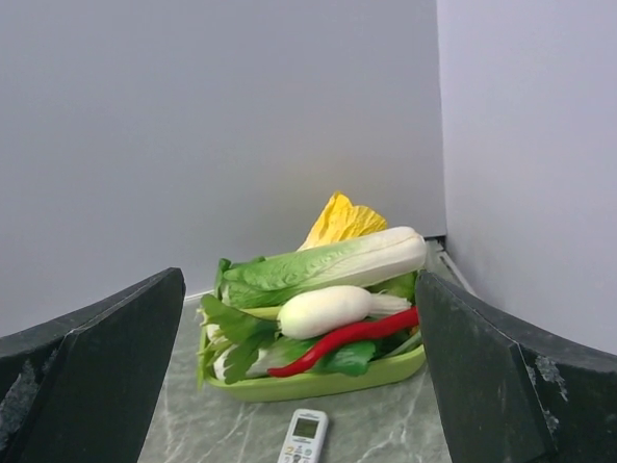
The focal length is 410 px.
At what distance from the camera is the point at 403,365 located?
1.806 feet

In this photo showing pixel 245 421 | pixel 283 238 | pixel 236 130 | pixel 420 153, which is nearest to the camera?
pixel 245 421

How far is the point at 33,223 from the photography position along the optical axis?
739 mm

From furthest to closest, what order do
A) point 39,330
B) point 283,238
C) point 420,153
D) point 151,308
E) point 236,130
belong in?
1. point 283,238
2. point 420,153
3. point 236,130
4. point 151,308
5. point 39,330

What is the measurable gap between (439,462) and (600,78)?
44.4 cm

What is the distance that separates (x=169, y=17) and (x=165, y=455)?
0.628 meters

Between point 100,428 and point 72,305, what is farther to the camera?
point 72,305

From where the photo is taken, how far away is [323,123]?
70.6 centimetres

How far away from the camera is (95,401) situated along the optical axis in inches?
3.63

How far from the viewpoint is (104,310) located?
10.2 centimetres

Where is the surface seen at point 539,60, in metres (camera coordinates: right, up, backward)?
(0.240, 0.177, -0.418)

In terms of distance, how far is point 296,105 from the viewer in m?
0.684

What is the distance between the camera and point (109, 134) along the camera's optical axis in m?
0.672

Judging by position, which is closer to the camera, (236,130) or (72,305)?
(236,130)

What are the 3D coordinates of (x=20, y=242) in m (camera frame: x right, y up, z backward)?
(-0.535, -0.021, -0.757)

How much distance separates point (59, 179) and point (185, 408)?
43.9 centimetres

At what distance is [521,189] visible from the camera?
51.5 cm

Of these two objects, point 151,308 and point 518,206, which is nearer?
point 151,308

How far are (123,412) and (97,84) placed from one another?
653mm

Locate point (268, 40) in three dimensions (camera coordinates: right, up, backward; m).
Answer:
(-0.061, 0.294, -0.625)

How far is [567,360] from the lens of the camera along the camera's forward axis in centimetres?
6.8

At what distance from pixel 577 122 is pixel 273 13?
440 millimetres

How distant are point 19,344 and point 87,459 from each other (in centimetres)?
3.0
